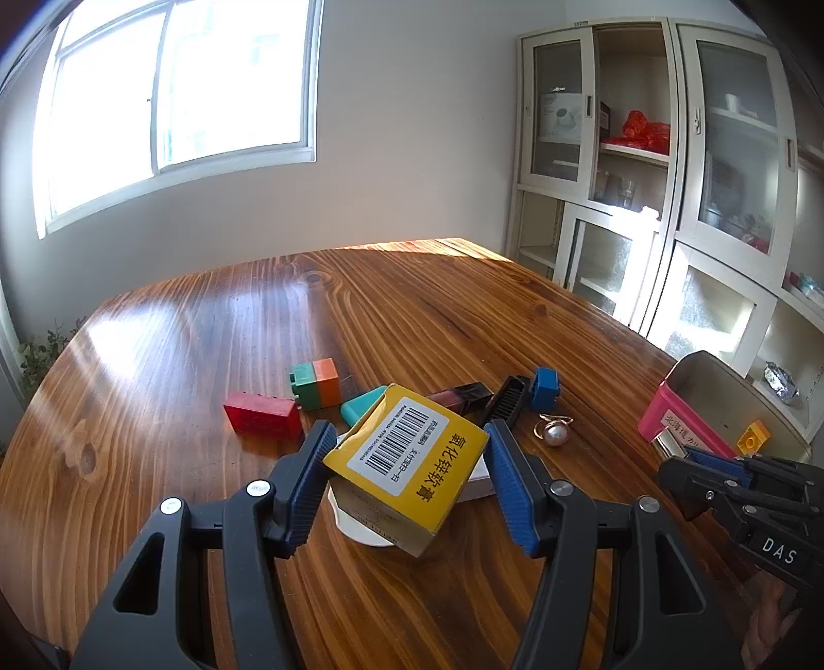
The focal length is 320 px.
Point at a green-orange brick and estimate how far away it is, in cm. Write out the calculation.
Location: (310, 386)
Edge pixels: (291, 390), (339, 380)
Apparent span = √((339 − 291)² + (390 − 380)²) = 49 px
Real span ≈ 4.3 cm
Depth = focal length × real span ÷ apparent span = 320 × 4.3 ÷ 49 = 28.1 cm
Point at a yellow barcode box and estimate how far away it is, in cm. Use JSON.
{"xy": [407, 464], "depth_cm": 9.7}
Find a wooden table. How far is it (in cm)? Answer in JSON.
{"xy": [361, 310], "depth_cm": 44.5}
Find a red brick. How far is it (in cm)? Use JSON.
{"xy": [263, 415], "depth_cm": 22.7}
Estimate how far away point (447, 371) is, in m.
0.331
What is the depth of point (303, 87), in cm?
90.4
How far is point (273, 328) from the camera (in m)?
0.396
